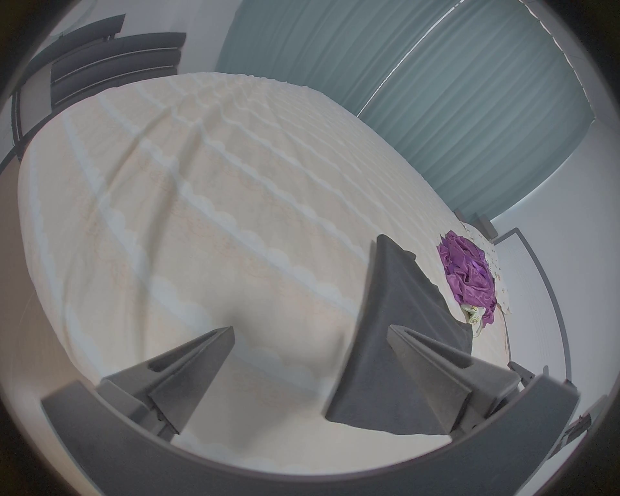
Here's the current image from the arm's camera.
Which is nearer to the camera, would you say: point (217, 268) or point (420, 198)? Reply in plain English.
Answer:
Of point (217, 268) and point (420, 198), the shallower in depth is point (217, 268).
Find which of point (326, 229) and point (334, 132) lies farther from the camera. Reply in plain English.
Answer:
Of the two, point (326, 229) and point (334, 132), the farther is point (334, 132).
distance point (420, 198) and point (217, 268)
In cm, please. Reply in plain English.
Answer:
The straight-line distance between point (420, 198) and point (217, 268) is 72.7 cm.
